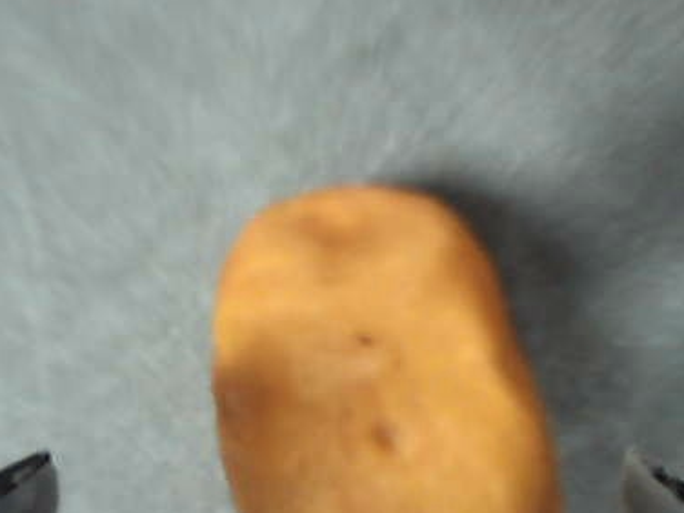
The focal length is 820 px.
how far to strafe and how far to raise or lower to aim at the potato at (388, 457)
Right by 0.2 in and up by 0.1 in
